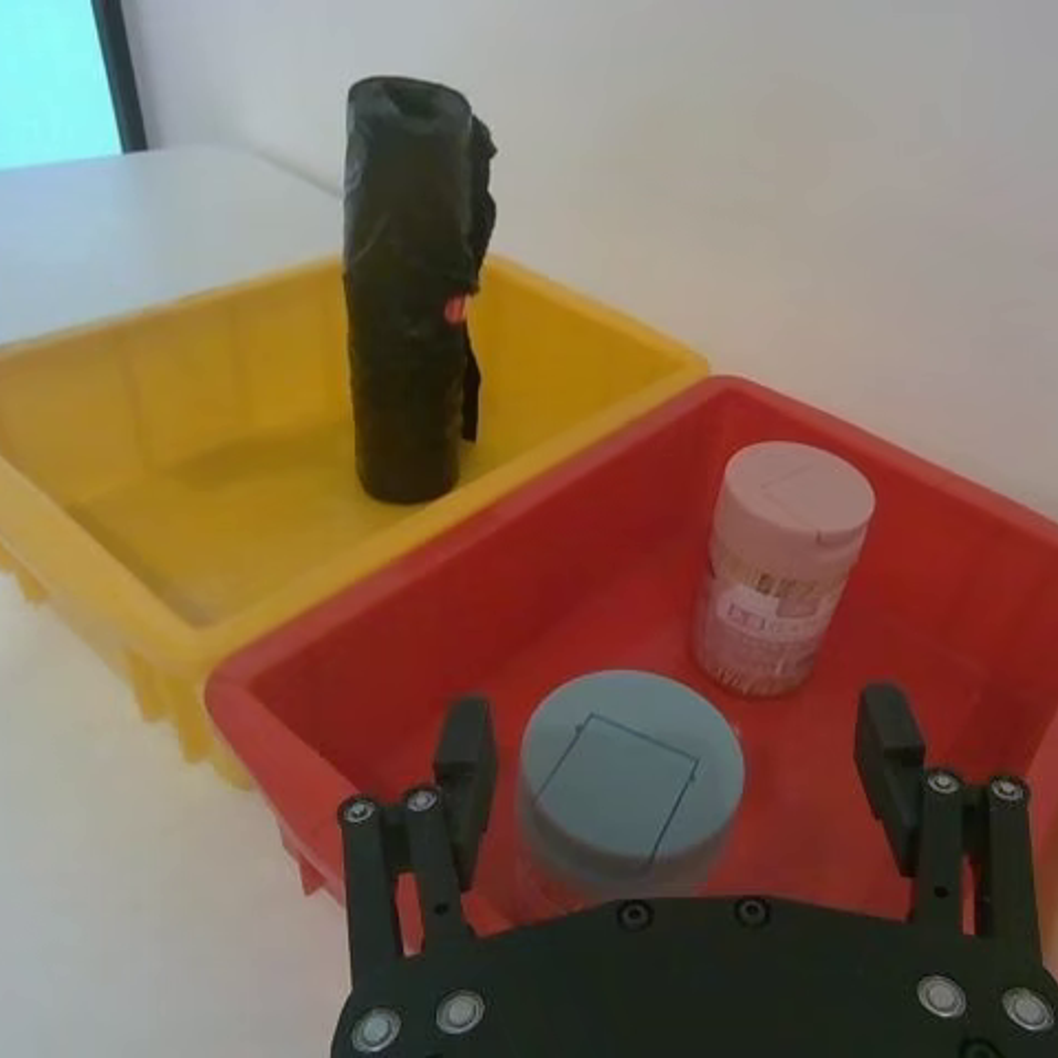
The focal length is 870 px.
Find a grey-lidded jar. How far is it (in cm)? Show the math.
Position in the image: (627, 768)
Edge pixels: (519, 778), (743, 778)
Apparent span = 743 - 519 = 224 px
True span ≈ 4.8 cm
Distance = focal length × true span / apparent span = 870 × 4.8 / 224 = 18.6 cm
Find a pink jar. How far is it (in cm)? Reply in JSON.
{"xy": [781, 565], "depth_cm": 27.3}
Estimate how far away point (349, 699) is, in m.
0.244
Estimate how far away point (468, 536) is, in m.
0.263
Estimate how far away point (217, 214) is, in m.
0.590
